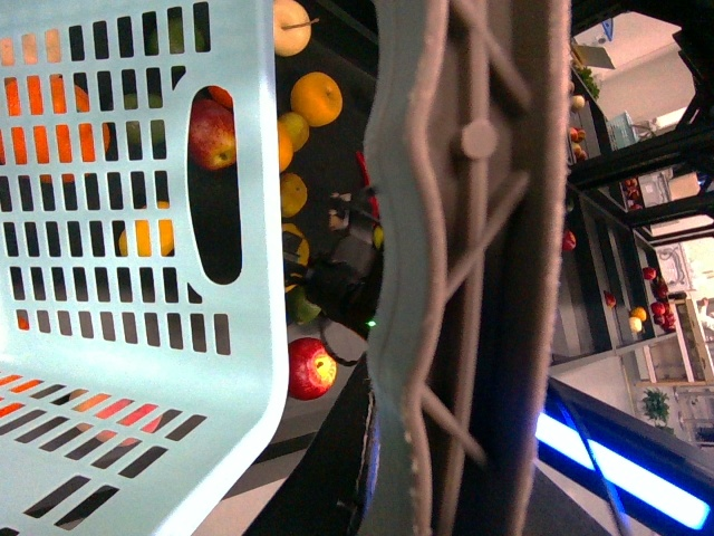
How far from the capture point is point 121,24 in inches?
8.82

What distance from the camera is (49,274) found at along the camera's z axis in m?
0.26

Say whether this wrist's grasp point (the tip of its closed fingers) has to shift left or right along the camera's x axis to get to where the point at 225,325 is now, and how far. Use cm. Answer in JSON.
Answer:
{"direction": "left", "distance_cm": 7.7}

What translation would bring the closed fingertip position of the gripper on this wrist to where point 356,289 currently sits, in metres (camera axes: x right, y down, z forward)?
(-0.009, -0.007, 0.286)

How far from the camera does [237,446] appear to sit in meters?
0.20

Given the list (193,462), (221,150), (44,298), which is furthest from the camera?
(221,150)

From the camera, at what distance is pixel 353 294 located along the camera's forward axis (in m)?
0.39

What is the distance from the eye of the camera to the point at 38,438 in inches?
8.48

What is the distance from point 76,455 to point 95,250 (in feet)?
0.36

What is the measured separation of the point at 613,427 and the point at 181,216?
295 millimetres

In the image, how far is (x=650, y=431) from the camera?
280 millimetres

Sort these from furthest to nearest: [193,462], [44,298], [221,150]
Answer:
[221,150] → [44,298] → [193,462]

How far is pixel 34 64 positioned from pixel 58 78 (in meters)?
0.01

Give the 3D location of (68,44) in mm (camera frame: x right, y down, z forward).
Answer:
(-150, -120, 230)

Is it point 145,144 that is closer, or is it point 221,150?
point 145,144

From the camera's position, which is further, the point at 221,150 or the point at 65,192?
the point at 221,150

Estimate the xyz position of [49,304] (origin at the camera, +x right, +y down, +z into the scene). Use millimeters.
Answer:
(-183, 19, 264)

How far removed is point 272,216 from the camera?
0.23 m

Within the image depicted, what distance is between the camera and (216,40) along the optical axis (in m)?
0.20

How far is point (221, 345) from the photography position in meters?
0.24

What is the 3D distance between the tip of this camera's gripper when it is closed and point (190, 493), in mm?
122

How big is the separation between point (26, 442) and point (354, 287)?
246 mm

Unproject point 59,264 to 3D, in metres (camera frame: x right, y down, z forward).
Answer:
(-0.173, -0.005, 0.257)

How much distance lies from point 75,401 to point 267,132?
0.18m

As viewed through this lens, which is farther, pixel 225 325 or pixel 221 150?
pixel 221 150

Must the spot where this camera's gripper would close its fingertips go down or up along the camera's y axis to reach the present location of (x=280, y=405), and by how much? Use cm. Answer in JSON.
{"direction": "down", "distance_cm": 4.7}

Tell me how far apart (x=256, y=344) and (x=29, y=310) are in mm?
154
